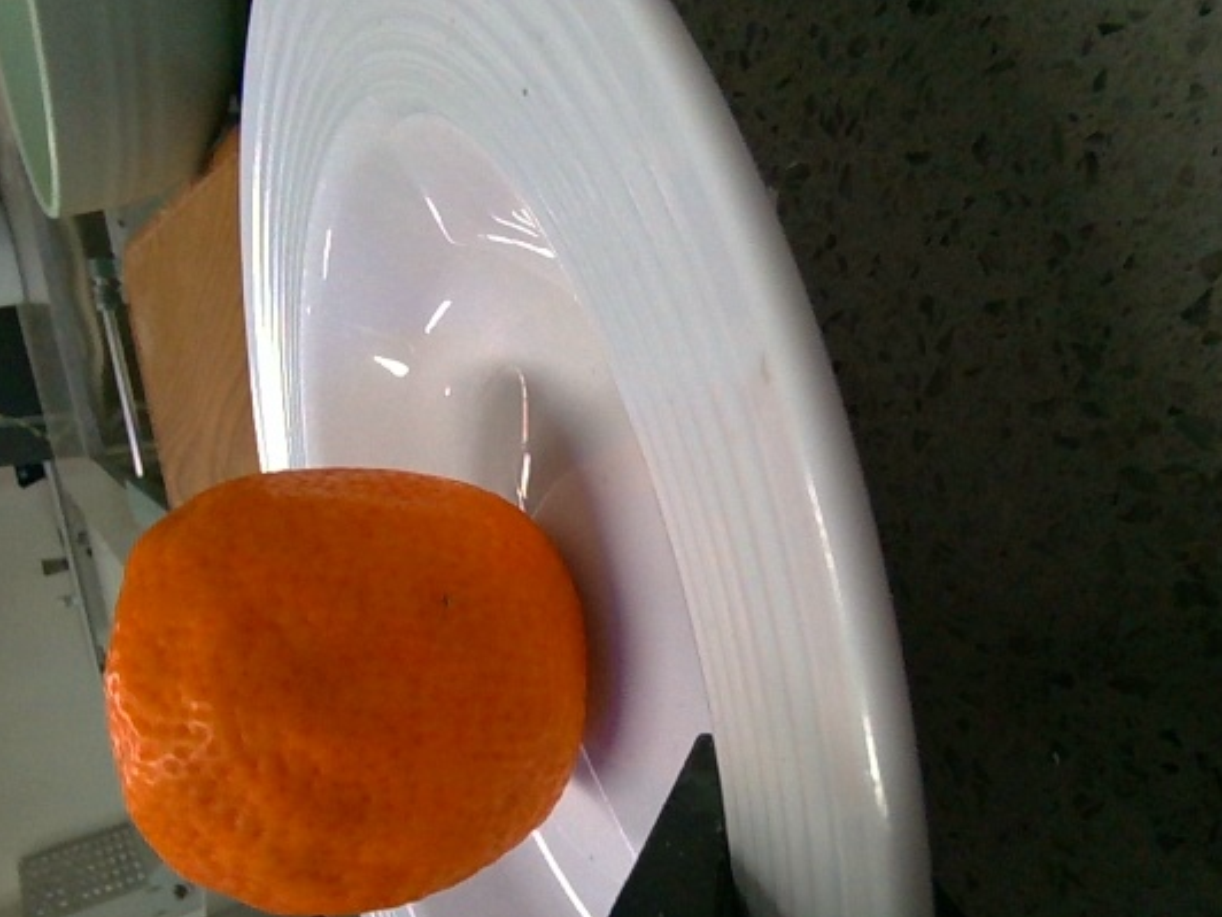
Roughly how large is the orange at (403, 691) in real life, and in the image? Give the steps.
Physical size: about 6.5 cm
Opposite edges: (106, 691), (584, 691)
Apparent size = 584 - 106 = 478 px
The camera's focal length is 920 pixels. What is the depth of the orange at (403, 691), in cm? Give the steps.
Distance = focal length * physical size / apparent size = 920 * 6.5 / 478 = 12.5 cm
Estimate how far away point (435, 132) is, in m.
0.117
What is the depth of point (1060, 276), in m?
0.086
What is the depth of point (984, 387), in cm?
9.5
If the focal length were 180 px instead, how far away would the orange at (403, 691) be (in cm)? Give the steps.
Distance = focal length * physical size / apparent size = 180 * 6.5 / 478 = 2.4 cm
